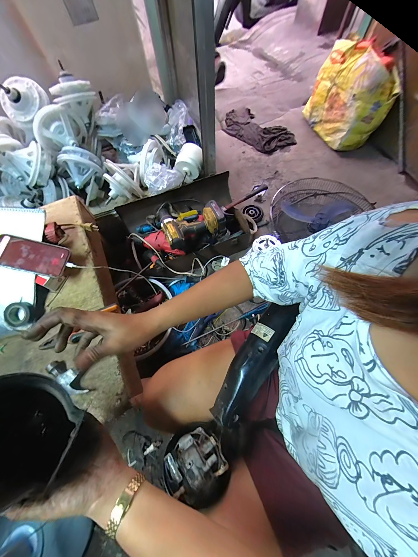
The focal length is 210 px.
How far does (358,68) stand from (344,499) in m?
1.494

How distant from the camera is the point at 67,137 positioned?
733mm

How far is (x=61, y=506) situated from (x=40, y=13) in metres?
1.341

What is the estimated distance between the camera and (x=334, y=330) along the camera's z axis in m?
0.238

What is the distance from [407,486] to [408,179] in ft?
4.620

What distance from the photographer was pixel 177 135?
33.68 inches

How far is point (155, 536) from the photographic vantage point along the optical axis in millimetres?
242

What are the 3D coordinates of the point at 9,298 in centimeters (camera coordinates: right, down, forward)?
(-48.0, 4.7, 50.5)

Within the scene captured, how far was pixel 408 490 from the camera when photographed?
163 mm

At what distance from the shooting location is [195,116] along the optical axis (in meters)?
0.887

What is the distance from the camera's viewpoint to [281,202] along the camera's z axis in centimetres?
99.5

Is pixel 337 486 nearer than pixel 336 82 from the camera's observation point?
Yes

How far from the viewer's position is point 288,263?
311mm

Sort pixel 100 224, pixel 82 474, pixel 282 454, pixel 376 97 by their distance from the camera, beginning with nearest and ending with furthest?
pixel 82 474, pixel 282 454, pixel 100 224, pixel 376 97

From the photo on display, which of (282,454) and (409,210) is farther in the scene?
(282,454)

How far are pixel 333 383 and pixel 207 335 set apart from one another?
588 millimetres

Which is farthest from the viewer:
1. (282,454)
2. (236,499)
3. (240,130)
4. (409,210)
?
(240,130)

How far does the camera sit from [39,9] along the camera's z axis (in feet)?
2.359

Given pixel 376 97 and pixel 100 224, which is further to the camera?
pixel 376 97

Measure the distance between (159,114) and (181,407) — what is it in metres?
1.018

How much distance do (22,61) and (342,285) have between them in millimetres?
1338

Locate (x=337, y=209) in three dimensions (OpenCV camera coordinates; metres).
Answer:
(0.576, -0.309, 0.941)

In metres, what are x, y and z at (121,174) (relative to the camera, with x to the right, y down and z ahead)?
(-0.303, -0.358, 0.727)
